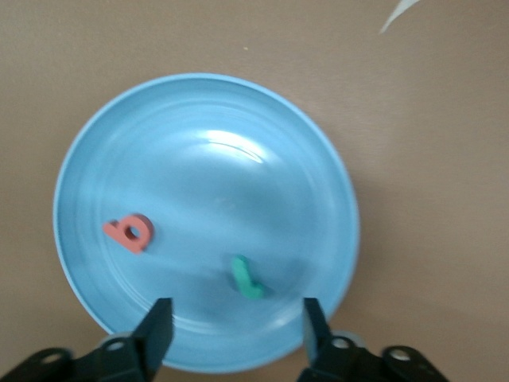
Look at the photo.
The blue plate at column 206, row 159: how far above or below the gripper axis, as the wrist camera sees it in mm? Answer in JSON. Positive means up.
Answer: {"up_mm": 82}
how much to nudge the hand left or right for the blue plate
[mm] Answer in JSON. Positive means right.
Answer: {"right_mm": -24}
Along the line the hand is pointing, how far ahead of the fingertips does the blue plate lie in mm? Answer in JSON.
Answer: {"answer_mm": 53}
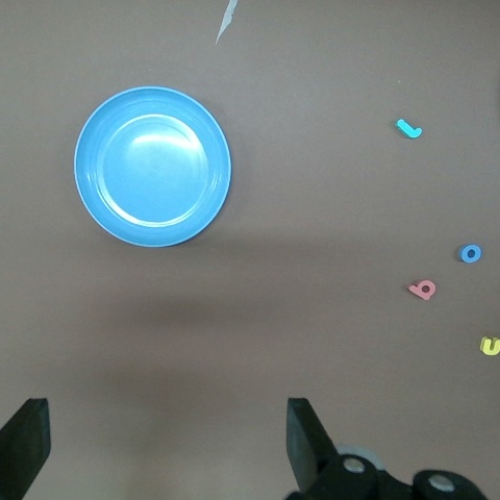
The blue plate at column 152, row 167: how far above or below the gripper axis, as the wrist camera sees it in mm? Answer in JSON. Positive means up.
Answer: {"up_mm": 143}
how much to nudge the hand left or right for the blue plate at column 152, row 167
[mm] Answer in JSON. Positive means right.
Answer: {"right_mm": -45}
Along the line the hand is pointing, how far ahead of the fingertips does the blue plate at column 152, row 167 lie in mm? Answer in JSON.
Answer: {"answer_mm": 373}
